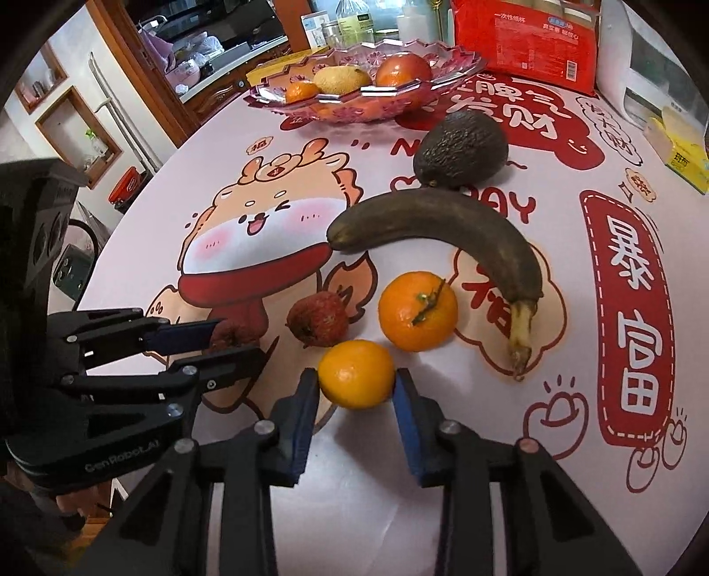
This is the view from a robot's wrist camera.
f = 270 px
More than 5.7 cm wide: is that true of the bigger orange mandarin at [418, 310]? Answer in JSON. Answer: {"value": false}
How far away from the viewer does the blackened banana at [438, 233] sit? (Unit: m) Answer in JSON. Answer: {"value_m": 0.154}
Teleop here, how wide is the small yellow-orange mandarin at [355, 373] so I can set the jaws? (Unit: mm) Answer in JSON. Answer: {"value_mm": 33}
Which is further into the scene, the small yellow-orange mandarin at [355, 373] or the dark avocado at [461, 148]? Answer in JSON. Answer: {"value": "dark avocado"}
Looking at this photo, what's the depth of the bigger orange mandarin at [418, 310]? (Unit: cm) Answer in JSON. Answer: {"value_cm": 11.6}
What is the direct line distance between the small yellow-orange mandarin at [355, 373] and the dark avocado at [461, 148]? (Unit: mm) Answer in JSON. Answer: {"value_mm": 155}
